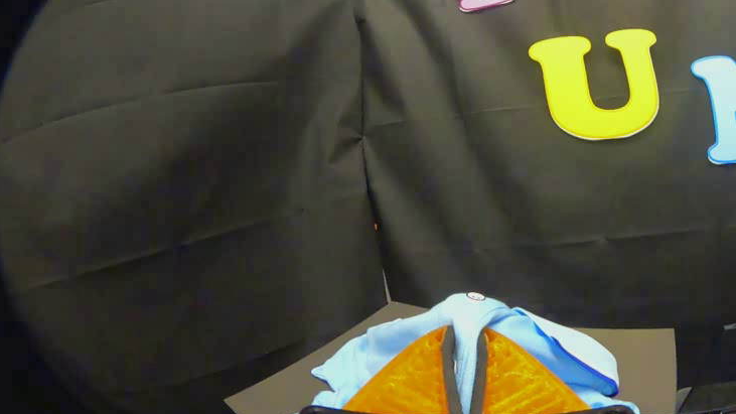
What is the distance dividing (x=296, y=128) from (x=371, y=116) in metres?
0.221

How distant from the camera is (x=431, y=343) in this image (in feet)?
0.383

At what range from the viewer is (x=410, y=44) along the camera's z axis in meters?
0.826

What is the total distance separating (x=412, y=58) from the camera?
2.712 feet

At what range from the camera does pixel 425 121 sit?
2.718ft

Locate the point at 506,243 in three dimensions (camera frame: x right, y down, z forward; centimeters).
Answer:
(34.5, 10.8, 77.3)

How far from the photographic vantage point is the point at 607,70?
56.0cm

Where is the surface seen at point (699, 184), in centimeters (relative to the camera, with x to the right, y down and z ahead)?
(71.9, -5.3, 45.5)

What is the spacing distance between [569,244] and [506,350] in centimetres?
72.8

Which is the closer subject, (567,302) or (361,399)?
(361,399)

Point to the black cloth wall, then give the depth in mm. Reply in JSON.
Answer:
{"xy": [222, 153], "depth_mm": 692}

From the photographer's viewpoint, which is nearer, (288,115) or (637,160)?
(637,160)

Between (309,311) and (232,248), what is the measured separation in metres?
0.267

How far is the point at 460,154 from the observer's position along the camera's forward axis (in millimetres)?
800

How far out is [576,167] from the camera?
2.142ft

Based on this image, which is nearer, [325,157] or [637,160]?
[637,160]

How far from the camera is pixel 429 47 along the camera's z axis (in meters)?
0.802

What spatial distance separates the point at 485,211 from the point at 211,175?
66.5cm

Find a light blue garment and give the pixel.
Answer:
(559, 351)
